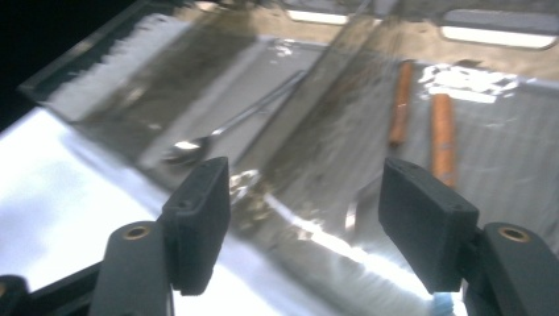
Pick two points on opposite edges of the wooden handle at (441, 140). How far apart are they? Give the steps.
Physical size ≈ 1.7 cm
Edge pixels: (433, 141), (454, 140)
Size in pixels = sqrt((454 - 433)^2 + (141 - 140)^2) = 21 px
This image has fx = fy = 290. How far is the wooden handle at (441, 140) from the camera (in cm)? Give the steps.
Distance = focal length * physical size / size in pixels = 290 * 1.7 / 21 = 23.5 cm
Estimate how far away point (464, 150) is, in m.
0.235
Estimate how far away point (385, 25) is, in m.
0.250
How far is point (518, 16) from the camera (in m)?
0.227
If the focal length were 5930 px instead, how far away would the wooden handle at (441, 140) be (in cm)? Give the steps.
Distance = focal length * physical size / size in pixels = 5930 * 1.7 / 21 = 480.0 cm
